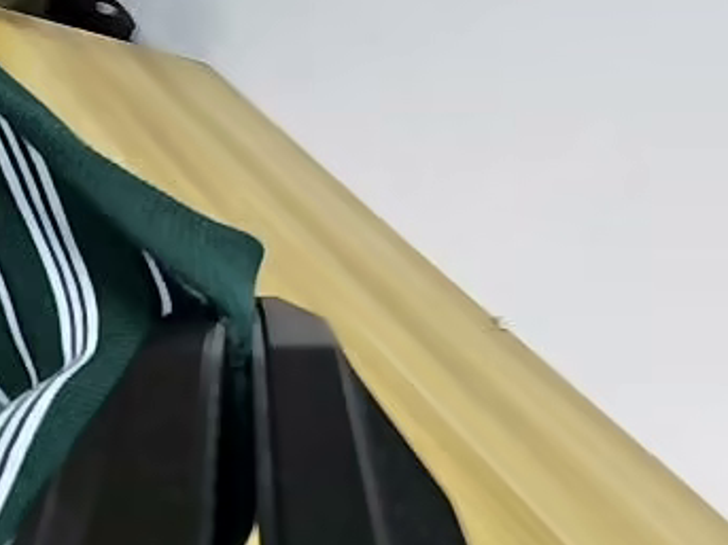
1. depth of the surface at (285, 240)
Reply in plain English.
The surface at (285, 240) sits about 70.5 centimetres away.
2. For the surface at (13, 276) and the surface at (366, 251), whose distance to the camera is larger? Reply in plain English.
The surface at (366, 251), it's more distant.
3. The surface at (366, 251) is how far from the surface at (13, 276)? Reply in plain English.
Estimated: 67.3 centimetres.
4. Say how far the surface at (434, 333) is from the surface at (179, 278). Reply in plain English.
~63.3 centimetres
5. Where along the depth axis is the surface at (43, 149), counting from the camera? Reply in plain English.
The surface at (43, 149) sits about 10.7 centimetres away.
6. Camera-to-surface at (179, 278) range? Reply in plain English.
About 9.2 centimetres from the camera.
7. Checking: how far is the surface at (39, 221) from my camera right now? Reply in plain English.
Depth: 11.7 centimetres.
